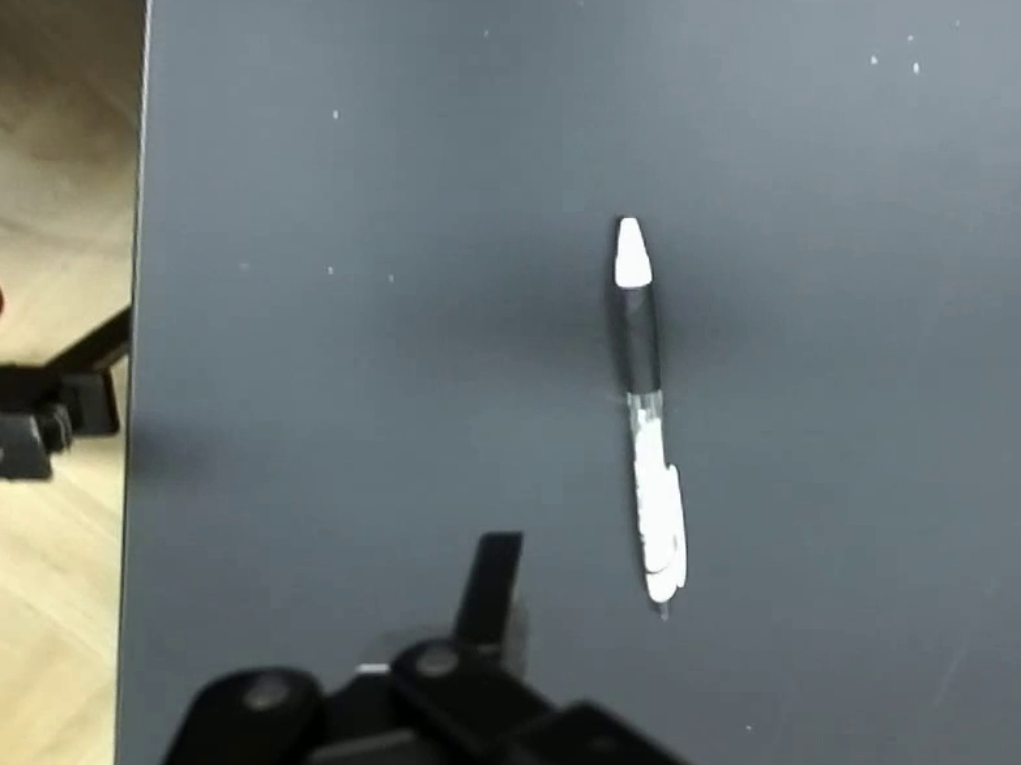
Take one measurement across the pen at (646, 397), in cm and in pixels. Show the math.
Real size ≈ 13.3 cm
Edges: (628, 217), (668, 600)
Size in the image = √((668 - 628)² + (600 - 217)²) = 385 px
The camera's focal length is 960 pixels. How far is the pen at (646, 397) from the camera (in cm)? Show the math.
Depth = focal length × real size / size in the image = 960 × 13.3 / 385 = 33.2 cm
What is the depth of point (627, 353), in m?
0.305
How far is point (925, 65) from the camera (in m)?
0.282
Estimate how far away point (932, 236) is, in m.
0.302
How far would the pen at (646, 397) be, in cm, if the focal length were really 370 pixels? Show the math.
Depth = focal length × real size / size in the image = 370 × 13.3 / 385 = 12.8 cm
